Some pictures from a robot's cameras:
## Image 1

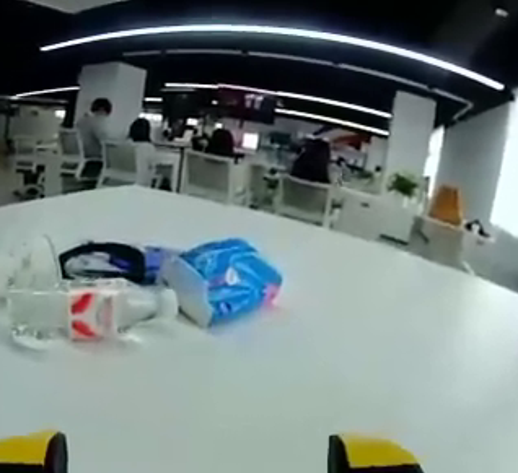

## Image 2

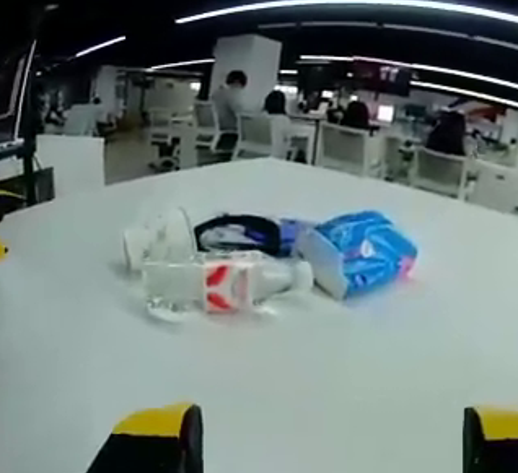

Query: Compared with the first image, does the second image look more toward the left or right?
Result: Left.
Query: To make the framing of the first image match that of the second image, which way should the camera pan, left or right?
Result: Left.
